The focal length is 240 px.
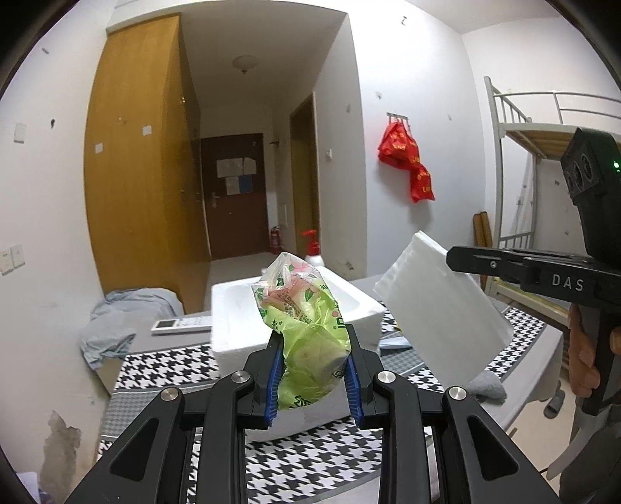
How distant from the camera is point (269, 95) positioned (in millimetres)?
2918

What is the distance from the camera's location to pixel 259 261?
11.835 feet

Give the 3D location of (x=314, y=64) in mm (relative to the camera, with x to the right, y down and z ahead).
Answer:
(21, -2033, 1714)

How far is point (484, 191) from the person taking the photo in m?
1.969

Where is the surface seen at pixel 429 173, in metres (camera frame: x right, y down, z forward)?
(0.865, -0.713, 1.521)

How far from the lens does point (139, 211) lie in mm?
1116

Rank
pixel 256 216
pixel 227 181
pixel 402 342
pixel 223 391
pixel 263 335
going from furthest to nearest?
1. pixel 256 216
2. pixel 227 181
3. pixel 402 342
4. pixel 263 335
5. pixel 223 391

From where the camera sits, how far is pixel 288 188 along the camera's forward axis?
3.088 meters

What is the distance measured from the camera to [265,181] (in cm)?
372.5

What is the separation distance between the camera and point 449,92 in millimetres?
1476

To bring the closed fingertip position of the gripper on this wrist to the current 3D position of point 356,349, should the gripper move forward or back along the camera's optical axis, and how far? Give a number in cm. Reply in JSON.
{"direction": "back", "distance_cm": 3.3}

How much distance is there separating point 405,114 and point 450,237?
115.5 cm

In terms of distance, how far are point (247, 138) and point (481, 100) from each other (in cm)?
341.7

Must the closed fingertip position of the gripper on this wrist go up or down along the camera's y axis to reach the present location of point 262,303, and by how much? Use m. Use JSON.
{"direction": "up", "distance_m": 0.018}

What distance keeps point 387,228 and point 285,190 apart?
2.027 meters

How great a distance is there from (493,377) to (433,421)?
32.1 centimetres

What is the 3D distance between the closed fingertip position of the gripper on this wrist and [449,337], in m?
0.117

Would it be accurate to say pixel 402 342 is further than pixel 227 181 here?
No

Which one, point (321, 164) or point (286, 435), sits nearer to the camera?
point (286, 435)

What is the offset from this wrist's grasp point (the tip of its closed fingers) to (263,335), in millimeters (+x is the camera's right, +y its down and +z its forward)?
(-44, 25, 78)

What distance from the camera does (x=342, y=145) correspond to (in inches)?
64.91

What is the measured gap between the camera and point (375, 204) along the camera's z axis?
60.58 inches

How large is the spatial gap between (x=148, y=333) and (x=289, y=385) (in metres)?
0.562

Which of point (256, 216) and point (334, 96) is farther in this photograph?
point (256, 216)

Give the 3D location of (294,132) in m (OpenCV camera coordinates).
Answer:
(-0.227, -1.699, 2.591)

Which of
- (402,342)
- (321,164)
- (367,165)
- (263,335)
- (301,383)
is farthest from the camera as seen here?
(321,164)

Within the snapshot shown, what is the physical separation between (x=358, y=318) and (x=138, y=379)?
1.359 feet
